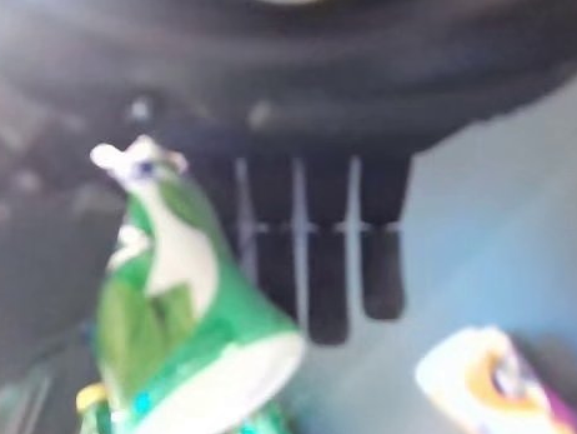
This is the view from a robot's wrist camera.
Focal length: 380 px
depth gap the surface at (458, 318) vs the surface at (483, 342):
98 millimetres
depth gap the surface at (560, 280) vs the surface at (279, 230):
152 millimetres
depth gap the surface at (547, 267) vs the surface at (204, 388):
191 millimetres
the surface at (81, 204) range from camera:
68 millimetres
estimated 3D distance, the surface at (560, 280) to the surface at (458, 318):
90 millimetres
